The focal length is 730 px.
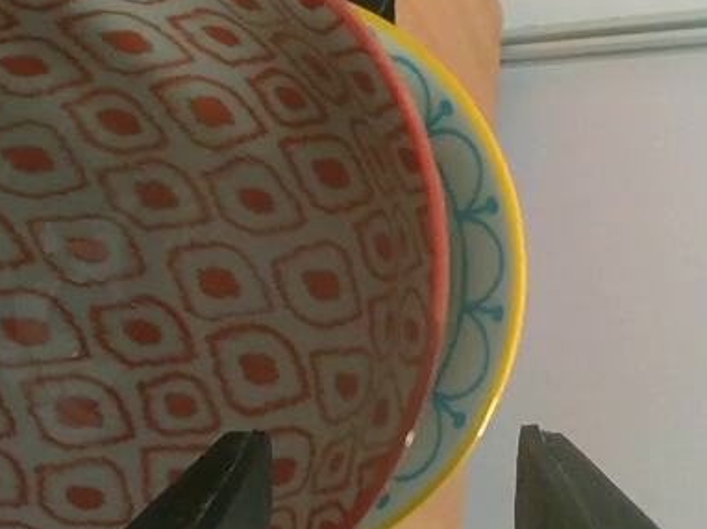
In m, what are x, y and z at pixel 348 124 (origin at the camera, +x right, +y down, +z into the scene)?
(-0.001, -0.024, 0.123)

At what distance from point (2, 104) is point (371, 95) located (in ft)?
0.25

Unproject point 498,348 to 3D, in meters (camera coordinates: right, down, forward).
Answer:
(0.028, 0.016, 0.140)

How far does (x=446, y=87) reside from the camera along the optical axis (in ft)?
0.47

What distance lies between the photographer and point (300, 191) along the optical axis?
138 mm

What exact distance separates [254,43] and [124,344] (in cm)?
6.8

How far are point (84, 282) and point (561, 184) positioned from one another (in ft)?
1.89

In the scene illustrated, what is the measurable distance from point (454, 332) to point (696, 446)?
1.662 feet

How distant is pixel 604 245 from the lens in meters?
0.64

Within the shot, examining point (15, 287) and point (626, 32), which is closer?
point (15, 287)

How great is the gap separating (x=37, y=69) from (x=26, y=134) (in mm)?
14

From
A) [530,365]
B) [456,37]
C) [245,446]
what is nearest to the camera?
[245,446]

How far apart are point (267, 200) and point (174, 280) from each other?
27 mm

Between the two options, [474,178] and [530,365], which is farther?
[530,365]

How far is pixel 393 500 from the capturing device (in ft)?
0.47

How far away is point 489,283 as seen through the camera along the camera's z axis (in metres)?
0.14

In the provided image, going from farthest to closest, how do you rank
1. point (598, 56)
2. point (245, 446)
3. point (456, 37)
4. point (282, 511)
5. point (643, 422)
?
1. point (598, 56)
2. point (643, 422)
3. point (456, 37)
4. point (282, 511)
5. point (245, 446)

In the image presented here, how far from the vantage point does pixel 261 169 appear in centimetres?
14.1

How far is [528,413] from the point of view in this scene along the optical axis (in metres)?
0.62

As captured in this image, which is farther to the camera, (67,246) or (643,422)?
(643,422)

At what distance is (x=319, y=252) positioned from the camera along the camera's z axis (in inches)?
5.41

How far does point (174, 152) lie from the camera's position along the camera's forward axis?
14.6 centimetres

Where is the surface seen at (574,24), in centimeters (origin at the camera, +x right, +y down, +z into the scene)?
(21.5, -23.3, 68.3)
